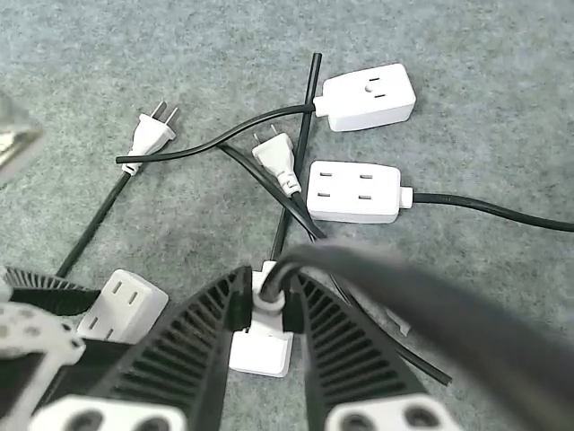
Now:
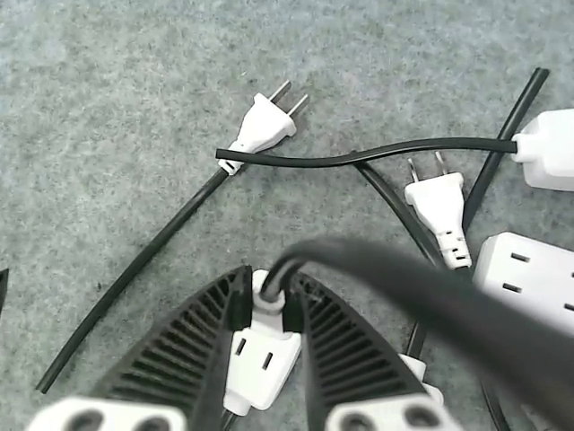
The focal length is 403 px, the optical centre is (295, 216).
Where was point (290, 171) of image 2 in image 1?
[175, 163]
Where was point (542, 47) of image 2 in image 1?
[333, 43]
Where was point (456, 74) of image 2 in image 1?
[280, 73]
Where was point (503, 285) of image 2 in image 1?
[318, 194]
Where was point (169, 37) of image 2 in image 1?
[76, 92]
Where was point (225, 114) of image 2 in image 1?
[123, 135]
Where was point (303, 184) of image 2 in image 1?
[186, 170]
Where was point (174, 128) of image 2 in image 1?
[87, 154]
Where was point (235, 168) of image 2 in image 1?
[134, 169]
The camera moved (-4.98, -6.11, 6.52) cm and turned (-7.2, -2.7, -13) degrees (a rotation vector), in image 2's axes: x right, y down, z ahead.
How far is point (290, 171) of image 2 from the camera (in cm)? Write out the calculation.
Match in image 1: (175, 163)
Lens distortion: small
Without the rotation = (175, 163) rotated by (7.2, 2.7, 13) degrees = (213, 87)
Disparity in y = 87 - 171 = -84 px
Pixels from centre = 87 - 216 = -129 px
Depth = (focal length * move down - pixels from centre * move ahead) / disparity = (403 * (-6.11) - (-129) * 6.52) / (-84) = (-2462.33 - (-841.08)) / (-84) = -1621.25 / (-84) = 19.3 cm
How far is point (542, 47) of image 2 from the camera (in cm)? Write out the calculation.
Match in image 1: (333, 43)
Lens distortion: small
Without the rotation = (333, 43) rotated by (7.2, 2.7, 13) degrees = (402, -5)
Disparity in x = 402 - 542 = -140 px
Pixels from centre = 402 - 295 = 107 px
Depth = (focal length * move right - pixels from centre * move ahead) / disparity = (403 * (-4.98) - 107 * 6.52) / (-140) = (-2006.94 - 697.64) / (-140) = -2704.58 / (-140) = 19.3 cm
